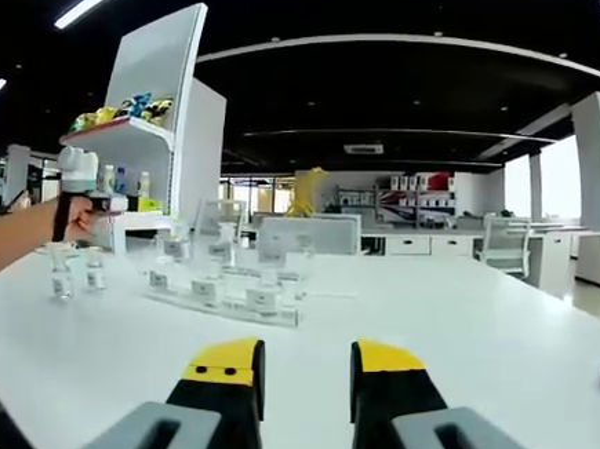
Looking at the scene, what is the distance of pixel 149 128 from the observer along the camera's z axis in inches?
42.73

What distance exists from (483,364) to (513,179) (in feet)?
21.20

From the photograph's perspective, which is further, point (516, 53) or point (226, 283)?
point (516, 53)

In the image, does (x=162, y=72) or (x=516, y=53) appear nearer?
(x=162, y=72)

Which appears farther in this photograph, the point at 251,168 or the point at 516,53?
the point at 251,168

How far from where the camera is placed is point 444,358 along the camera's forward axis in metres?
0.31

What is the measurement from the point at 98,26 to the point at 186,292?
363.1cm

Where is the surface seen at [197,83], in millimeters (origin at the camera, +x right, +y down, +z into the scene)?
(-1312, -1762, 3203)

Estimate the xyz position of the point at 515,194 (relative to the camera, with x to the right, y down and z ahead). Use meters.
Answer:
(4.571, -0.544, 4.937)

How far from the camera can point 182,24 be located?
125.1 cm

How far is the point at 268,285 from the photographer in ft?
1.57

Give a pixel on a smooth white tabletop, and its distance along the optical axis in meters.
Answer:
(522, 338), 0.315 meters

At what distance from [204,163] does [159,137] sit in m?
2.47

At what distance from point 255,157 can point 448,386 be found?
5838mm

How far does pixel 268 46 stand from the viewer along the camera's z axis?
8.983ft

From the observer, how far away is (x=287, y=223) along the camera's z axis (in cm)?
137.5

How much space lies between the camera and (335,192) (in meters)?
5.75

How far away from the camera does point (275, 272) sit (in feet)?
1.60
